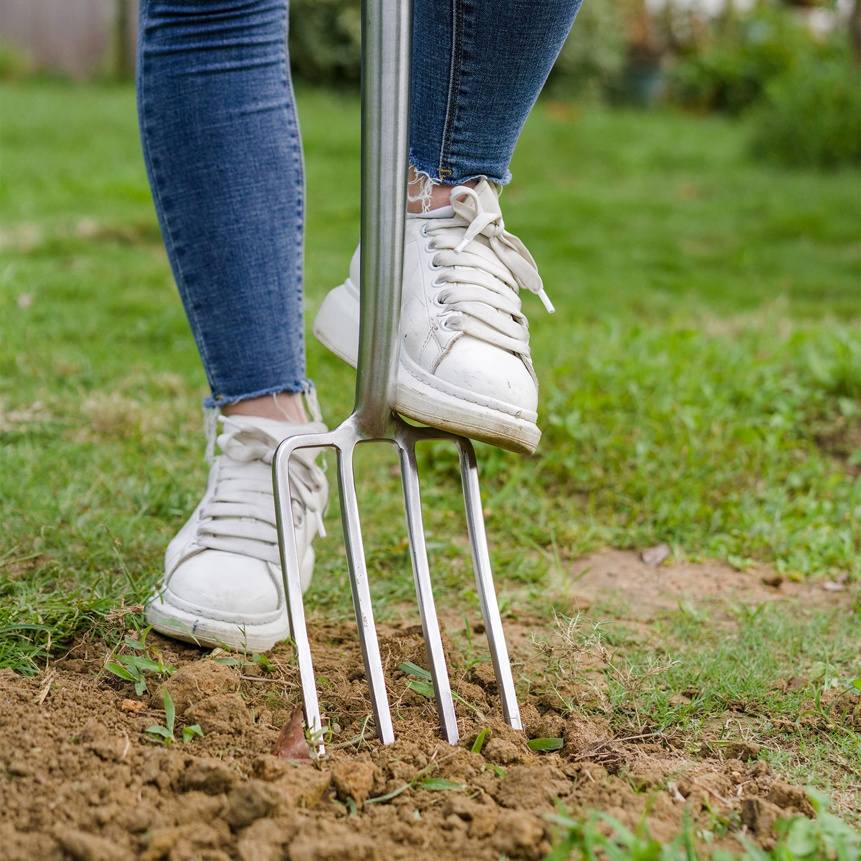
Q: how long is the shoe toe cap at pixel column 224, row 586
Use inches. Leave out the unit.
A: 3.5
Q: The shoe toe cap at pixel column 224, row 586 is how far from the white leather sneaker at pixel column 456, row 322 in inches? Leave out the unit.
A: 11.1
